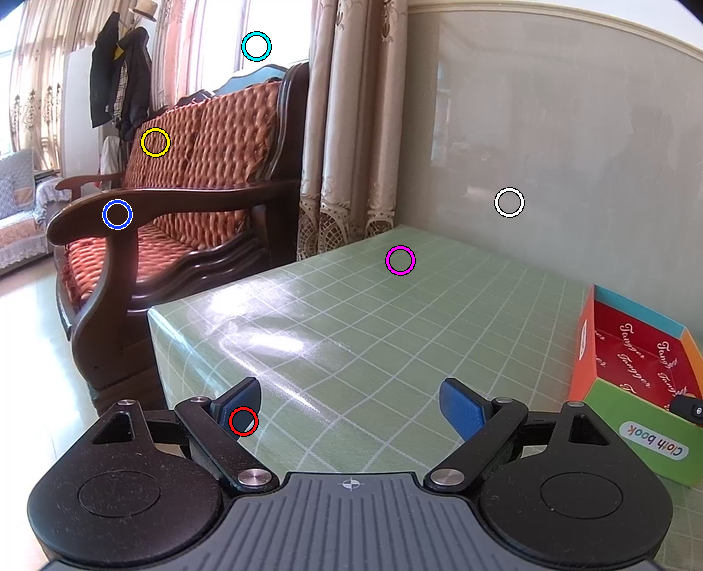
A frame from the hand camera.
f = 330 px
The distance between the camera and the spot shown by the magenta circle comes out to 49 cm.
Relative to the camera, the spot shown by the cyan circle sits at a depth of 97 cm.
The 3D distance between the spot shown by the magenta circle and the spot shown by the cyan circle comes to 116 cm.
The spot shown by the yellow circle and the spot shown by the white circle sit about 147 cm from each other.
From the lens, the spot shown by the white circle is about 57 cm away.
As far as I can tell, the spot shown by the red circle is 11 cm from the camera.
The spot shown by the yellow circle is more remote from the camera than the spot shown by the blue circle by 75 cm.
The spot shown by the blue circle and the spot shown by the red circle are 53 cm apart.
